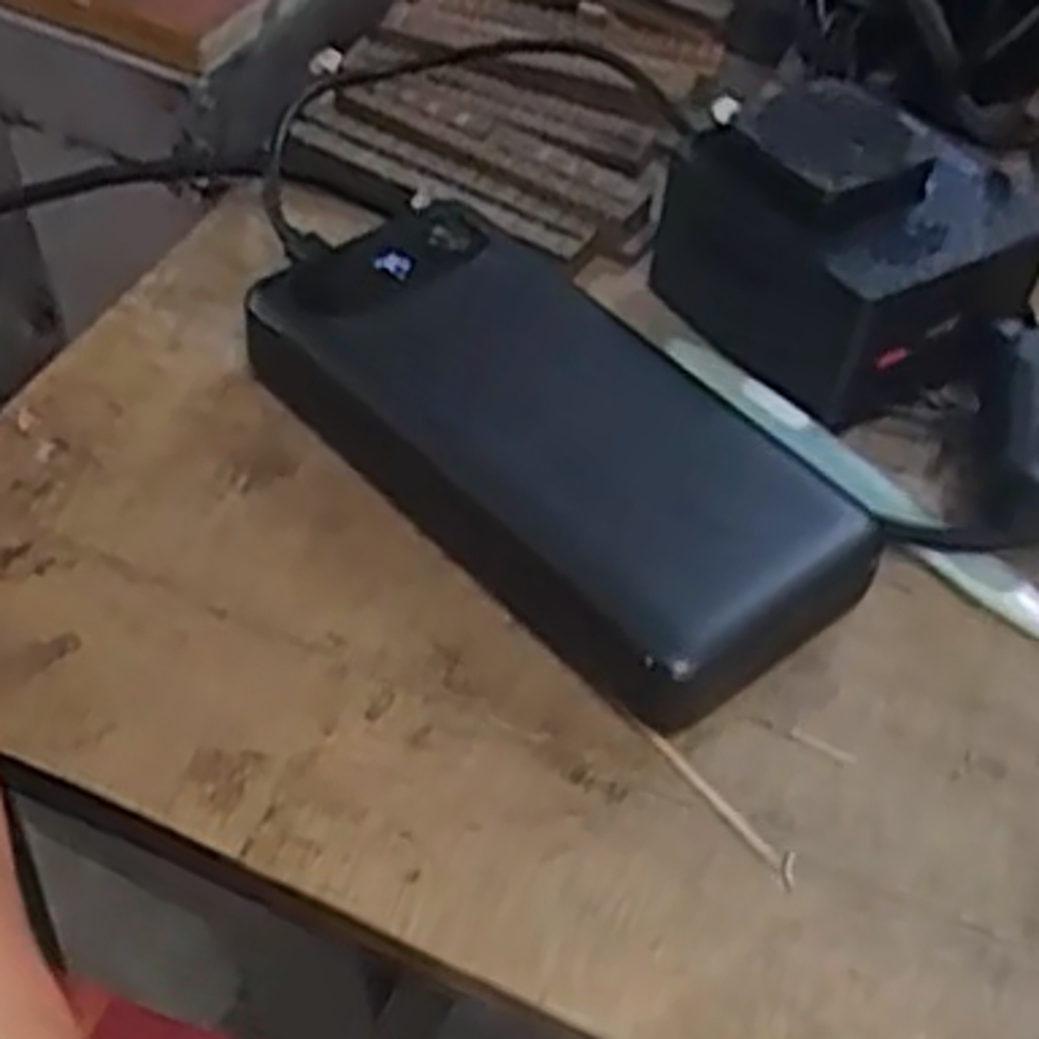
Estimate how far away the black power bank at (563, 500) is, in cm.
36.0
